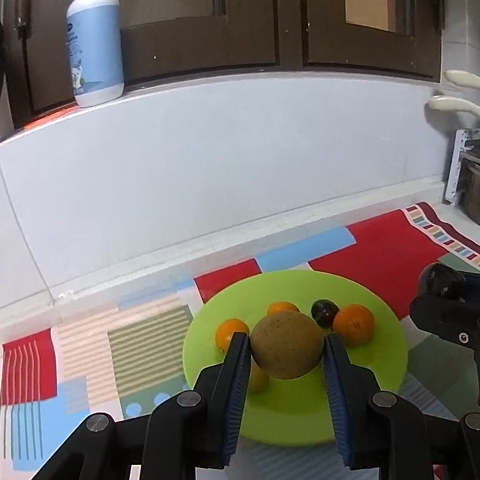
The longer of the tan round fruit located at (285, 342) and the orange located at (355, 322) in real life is the orange.
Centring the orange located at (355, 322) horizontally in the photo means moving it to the left.
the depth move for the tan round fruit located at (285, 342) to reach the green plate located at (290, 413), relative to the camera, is farther
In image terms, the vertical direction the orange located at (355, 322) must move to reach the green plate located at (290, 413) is down.
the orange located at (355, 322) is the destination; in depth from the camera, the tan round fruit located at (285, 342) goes farther
